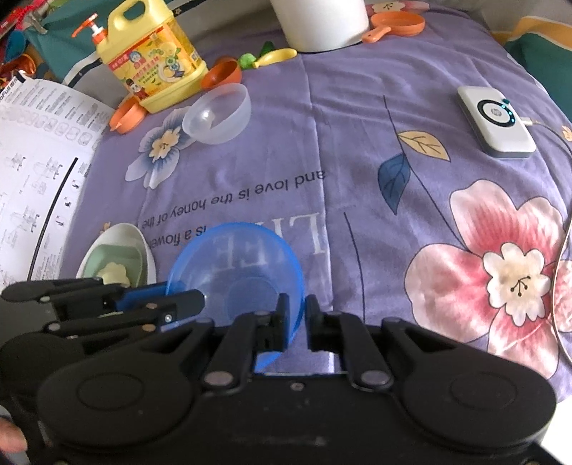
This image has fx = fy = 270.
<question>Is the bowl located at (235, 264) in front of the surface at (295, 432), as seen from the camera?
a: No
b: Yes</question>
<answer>a</answer>
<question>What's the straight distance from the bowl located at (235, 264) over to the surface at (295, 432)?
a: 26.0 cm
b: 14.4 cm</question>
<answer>b</answer>
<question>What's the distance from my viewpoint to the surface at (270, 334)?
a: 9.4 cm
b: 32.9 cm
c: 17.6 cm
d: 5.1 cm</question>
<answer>a</answer>
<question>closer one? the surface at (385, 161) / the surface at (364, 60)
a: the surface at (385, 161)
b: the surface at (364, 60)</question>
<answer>a</answer>
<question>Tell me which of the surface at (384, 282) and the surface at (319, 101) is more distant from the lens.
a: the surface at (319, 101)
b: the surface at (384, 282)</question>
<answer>a</answer>
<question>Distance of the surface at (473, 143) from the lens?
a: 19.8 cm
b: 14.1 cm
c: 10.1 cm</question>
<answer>a</answer>
